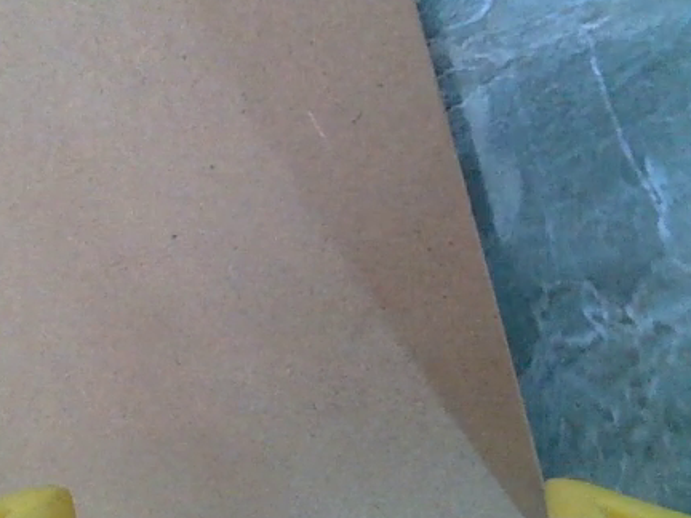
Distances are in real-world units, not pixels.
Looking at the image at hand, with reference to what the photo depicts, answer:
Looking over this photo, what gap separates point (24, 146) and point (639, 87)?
0.113 metres

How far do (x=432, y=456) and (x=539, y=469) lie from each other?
0.058 feet

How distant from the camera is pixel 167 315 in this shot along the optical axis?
0.122 metres

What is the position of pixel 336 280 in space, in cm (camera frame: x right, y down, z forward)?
(-0.2, 0.4, 11.0)

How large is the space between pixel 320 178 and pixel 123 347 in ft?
0.186

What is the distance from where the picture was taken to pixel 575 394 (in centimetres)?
10.0

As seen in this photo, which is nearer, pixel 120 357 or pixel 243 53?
pixel 243 53

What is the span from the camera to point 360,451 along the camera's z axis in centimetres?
11.4

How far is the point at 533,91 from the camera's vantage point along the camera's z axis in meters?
0.095

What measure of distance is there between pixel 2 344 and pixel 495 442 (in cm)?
11.0

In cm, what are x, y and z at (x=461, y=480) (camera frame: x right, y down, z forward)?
(2.0, 3.9, 10.9)

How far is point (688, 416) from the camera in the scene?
96 mm

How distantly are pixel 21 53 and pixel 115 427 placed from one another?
0.264ft

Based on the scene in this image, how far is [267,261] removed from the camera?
11.3 cm

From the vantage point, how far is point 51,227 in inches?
5.01

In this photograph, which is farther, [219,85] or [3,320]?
[3,320]

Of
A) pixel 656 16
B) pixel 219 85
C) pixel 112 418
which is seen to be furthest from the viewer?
pixel 112 418

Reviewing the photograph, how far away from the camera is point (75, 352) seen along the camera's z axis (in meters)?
0.132

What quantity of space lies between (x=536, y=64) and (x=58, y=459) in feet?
0.424

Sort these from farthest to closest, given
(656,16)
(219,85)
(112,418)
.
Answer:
(112,418), (219,85), (656,16)

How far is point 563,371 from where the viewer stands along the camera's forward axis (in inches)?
3.95

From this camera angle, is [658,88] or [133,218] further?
[133,218]

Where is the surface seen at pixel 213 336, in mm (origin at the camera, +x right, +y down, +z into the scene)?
(-26, 15, 120)
